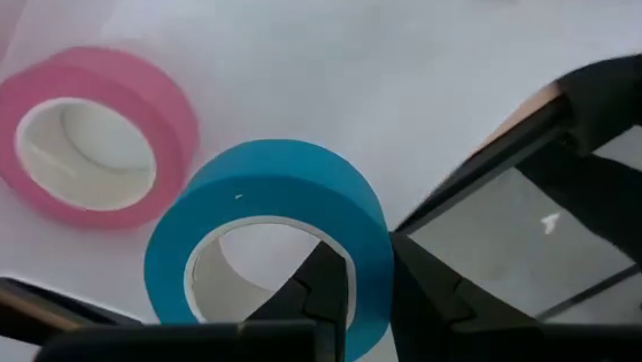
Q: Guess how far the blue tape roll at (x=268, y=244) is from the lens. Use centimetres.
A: It's roughly 17.0 cm from the lens.
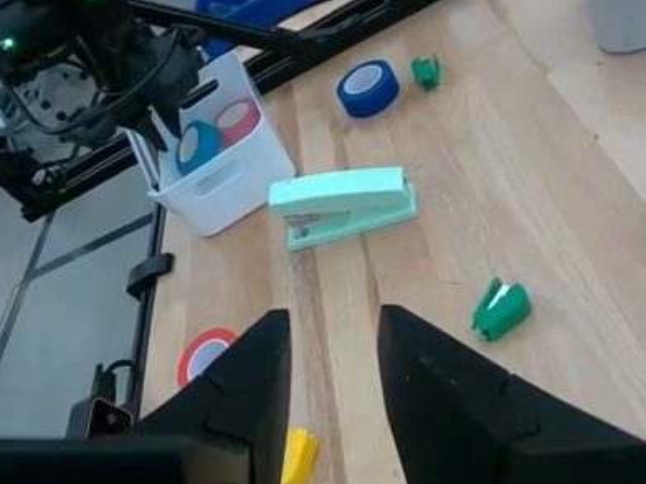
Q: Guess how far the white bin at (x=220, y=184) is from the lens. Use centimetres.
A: It's roughly 50.7 cm from the lens.
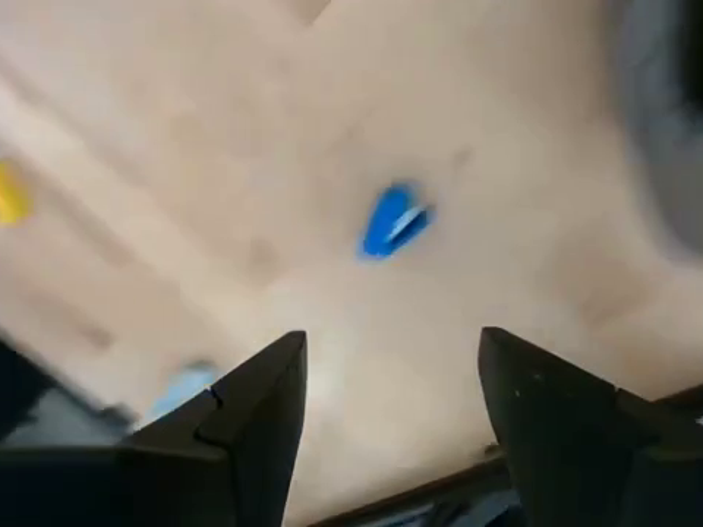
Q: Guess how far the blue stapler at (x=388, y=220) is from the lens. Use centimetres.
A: It's roughly 24.1 cm from the lens.
